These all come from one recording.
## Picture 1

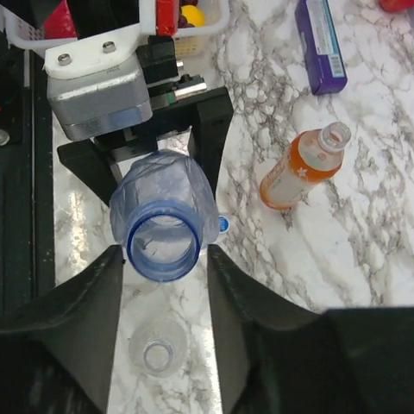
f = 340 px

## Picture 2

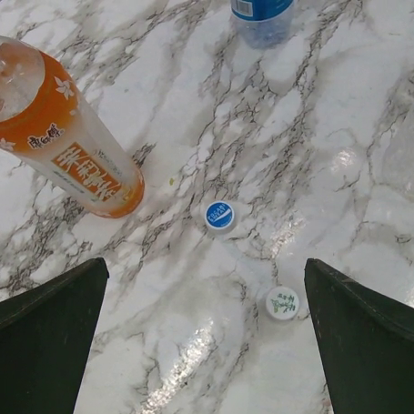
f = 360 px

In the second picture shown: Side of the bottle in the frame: left.
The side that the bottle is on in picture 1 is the right.
